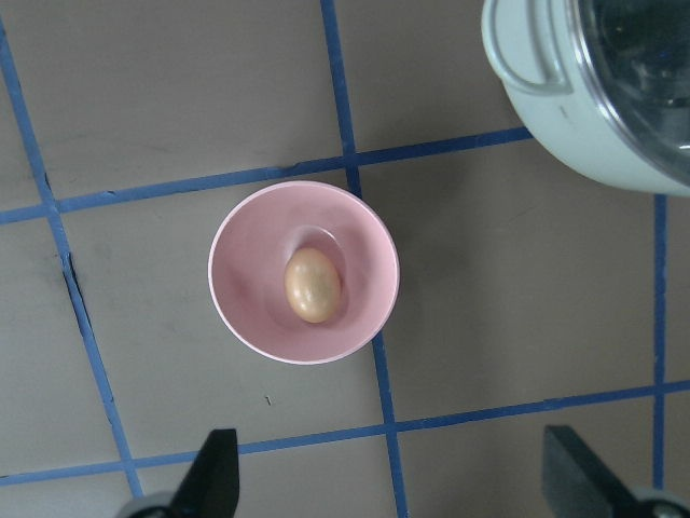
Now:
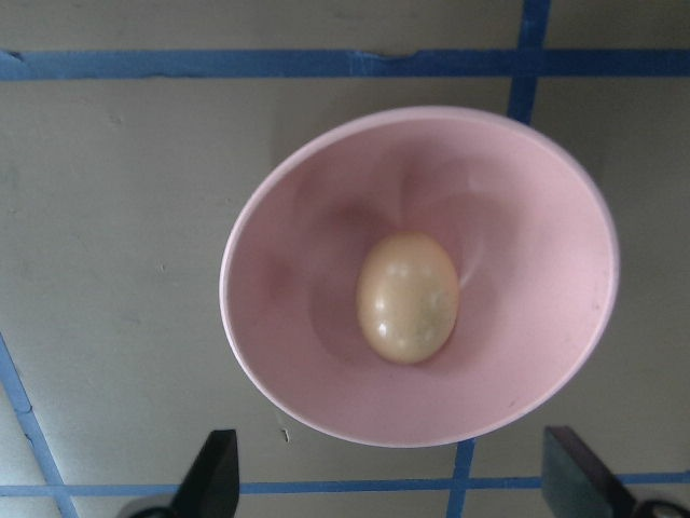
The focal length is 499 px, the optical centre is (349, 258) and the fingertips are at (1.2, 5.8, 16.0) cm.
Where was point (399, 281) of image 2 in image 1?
[302, 274]
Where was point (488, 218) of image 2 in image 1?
[349, 239]
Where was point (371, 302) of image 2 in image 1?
[292, 291]
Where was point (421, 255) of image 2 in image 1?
[311, 258]
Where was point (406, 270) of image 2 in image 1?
[305, 267]
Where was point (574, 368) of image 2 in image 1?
[392, 303]
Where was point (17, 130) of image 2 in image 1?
[111, 228]
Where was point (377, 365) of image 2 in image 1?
[307, 331]
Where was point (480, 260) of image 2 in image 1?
[353, 263]
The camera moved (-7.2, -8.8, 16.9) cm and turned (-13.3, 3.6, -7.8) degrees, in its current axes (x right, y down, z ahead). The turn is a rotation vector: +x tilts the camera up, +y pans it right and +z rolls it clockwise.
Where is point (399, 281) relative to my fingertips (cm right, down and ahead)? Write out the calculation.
Match in image 1: (302, 274)
Lens distortion: small
With the camera's turn undone = (302, 274) rotated by (13.3, -3.6, 7.8) degrees = (275, 148)
Shift in y = 148 - 281 = -133 px
Pixels from centre = 148 - 258 = -110 px
Depth = (focal length * move down - pixels from centre * move ahead) / shift = (499 * (-8.8) - (-110) * 16.9) / (-133) = (-4391.2 - (-1859)) / (-133) = -2532.2 / (-133) = 19.0 cm
Right of the camera = (x - centre x) * depth / focal length = (399 - 349) * 19.0 / 499 = 1.9 cm
Down from the camera = (y - centre y) * depth / focal length = (281 - 258) * 19.0 / 499 = 0.9 cm
From the fingertips = (right, down, depth) - fingertips = (1.9, 0.9, 19.0) - (1.2, 5.8, 16.0) = (0.7, -4.9, 3.0) cm
If I closed now, would that point be between the fingertips? no
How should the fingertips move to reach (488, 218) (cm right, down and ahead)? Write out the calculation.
Match in image 1: (349, 239)
Lens distortion: small
With the camera's turn undone = (349, 239) rotated by (13.3, -3.6, 7.8) degrees = (328, 118)
Shift in x = 328 - 488 = -160 px
Pixels from centre = 328 - 349 = -21 px
Depth = (focal length * move right - pixels from centre * move ahead) / shift = (499 * (-7.2) - (-21) * 16.9) / (-160) = (-3592.8 - (-354.9)) / (-160) = -3237.9 / (-160) = 20.2 cm
Right of the camera = (x - centre x) * depth / focal length = (488 - 349) * 20.2 / 499 = 5.6 cm
Down from the camera = (y - centre y) * depth / focal length = (218 - 258) * 20.2 / 499 = -1.6 cm
From the fingertips = (right, down, depth) - fingertips = (5.6, -1.6, 20.2) - (1.2, 5.8, 16.0) = (4.4, -7.4, 4.2) cm
If I closed now, would that point be between the fingertips? no
